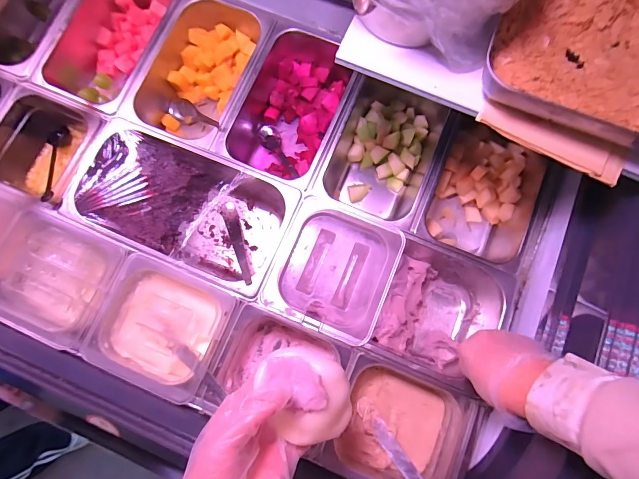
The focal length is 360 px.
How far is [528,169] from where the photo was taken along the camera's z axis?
58.0 centimetres

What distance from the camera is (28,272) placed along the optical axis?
52.5cm

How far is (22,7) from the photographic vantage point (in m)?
0.687

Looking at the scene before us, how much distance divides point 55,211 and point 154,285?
182 millimetres

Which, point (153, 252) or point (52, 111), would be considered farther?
point (52, 111)

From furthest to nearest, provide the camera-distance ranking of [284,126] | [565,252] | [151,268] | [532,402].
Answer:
[284,126]
[151,268]
[565,252]
[532,402]

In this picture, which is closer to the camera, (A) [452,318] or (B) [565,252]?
(B) [565,252]

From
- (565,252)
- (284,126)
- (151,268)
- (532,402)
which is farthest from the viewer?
(284,126)

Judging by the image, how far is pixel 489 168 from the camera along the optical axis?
0.578 m

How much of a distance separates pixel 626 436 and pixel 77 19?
2.960ft

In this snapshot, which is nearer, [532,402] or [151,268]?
[532,402]

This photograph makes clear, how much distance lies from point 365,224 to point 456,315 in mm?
222

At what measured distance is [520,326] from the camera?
48.9 centimetres

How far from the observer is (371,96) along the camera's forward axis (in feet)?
2.047

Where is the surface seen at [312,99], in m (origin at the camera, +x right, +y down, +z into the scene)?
(-0.012, -0.242, 0.616)

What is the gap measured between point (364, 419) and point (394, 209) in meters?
0.332

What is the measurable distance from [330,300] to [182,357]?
217 millimetres

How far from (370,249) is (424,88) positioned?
22.3cm

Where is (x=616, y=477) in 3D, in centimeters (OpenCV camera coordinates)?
(21.5, 17.3, 25.9)

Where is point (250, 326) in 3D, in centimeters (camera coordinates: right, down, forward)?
(-10.3, 12.9, 52.9)

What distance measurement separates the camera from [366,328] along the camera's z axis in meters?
0.486

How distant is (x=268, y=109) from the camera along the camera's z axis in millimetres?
632

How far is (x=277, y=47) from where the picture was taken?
61.1cm
